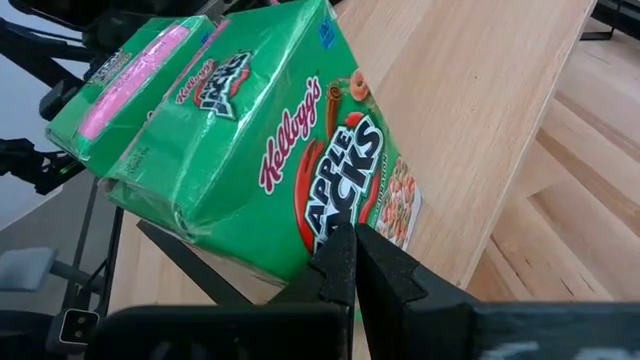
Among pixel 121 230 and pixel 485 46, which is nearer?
pixel 485 46

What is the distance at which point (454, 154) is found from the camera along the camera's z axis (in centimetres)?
18.2

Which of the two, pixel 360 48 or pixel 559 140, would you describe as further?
pixel 559 140

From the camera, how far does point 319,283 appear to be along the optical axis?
65 millimetres

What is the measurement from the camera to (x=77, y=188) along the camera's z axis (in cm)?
268.0

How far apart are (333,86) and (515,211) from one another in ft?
0.85

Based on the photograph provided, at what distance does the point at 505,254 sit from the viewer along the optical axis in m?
0.28

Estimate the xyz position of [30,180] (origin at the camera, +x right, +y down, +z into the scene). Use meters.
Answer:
(-0.677, 0.000, 0.732)

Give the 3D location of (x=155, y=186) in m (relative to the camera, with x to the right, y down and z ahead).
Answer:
(-0.042, 0.002, 0.079)

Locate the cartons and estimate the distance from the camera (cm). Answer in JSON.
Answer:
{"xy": [281, 140], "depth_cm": 9.3}

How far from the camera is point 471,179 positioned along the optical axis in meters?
0.17

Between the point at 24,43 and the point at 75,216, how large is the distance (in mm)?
2422

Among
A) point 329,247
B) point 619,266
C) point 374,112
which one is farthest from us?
point 619,266

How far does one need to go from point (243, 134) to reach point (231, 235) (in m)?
0.03

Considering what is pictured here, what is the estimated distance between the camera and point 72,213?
2488 mm

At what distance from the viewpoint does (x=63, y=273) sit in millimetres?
876

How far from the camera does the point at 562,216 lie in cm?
27.5

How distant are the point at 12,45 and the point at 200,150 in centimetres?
70.2
